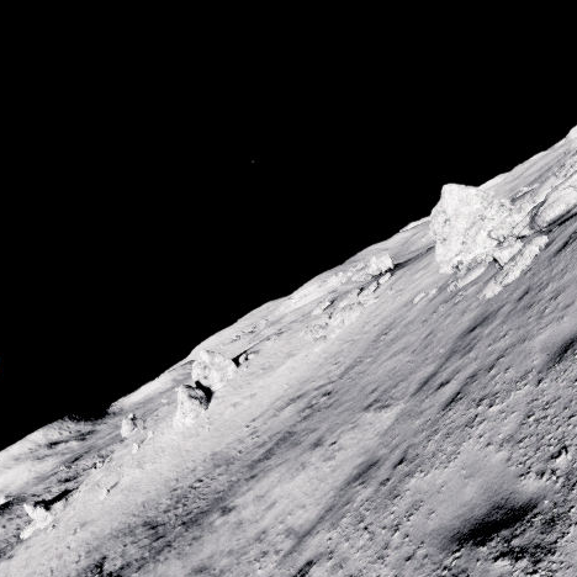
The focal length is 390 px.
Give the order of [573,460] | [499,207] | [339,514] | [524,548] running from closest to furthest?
1. [524,548]
2. [573,460]
3. [339,514]
4. [499,207]

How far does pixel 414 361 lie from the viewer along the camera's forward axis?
36.4ft

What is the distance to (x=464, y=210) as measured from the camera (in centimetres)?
1718

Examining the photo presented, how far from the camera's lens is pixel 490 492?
445 cm

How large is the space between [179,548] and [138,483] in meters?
13.9

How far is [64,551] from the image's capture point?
22465 millimetres

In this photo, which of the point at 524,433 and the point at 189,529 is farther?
the point at 189,529

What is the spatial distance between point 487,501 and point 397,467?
2472 mm

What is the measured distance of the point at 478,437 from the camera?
17.8 feet

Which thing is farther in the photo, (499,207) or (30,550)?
(30,550)

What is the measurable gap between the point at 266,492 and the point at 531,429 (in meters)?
9.13

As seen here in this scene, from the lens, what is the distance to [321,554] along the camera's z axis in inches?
265

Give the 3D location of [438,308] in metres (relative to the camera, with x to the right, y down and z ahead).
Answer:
(5.10, 0.69, 13.43)

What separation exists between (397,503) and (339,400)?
340 inches

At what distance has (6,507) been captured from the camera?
5338 cm

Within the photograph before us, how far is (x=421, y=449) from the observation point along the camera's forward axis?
6.53 metres

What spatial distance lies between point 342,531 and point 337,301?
2578 centimetres

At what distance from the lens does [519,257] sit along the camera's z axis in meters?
9.47

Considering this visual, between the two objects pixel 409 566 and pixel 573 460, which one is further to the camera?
pixel 409 566

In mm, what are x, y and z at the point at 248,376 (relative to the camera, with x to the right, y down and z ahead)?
(-2972, 6563, 29668)

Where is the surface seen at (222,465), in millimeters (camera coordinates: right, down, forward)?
(-3178, 8543, 19407)

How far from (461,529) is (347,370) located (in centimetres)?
1326

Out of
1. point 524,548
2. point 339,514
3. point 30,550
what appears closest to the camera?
point 524,548
